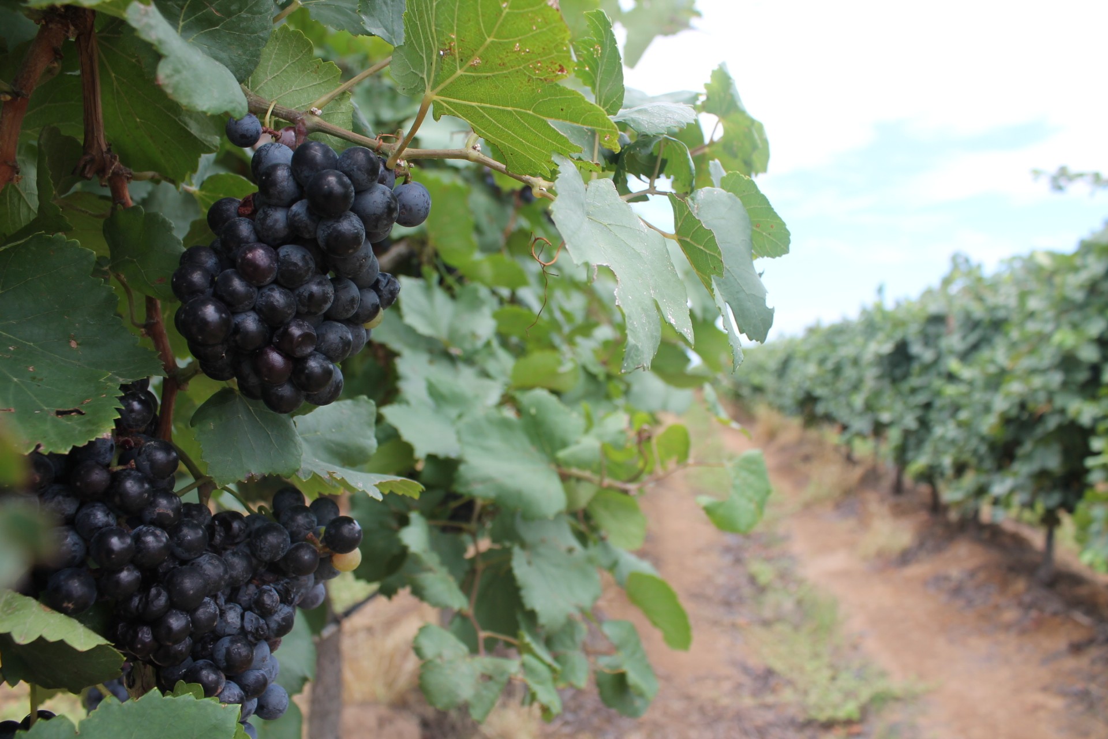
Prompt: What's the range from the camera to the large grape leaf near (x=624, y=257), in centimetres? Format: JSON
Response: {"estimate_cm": 39.5}

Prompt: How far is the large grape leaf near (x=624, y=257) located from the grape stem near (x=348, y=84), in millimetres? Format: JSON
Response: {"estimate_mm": 161}

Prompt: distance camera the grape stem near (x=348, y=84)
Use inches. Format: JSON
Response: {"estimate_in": 16.9}

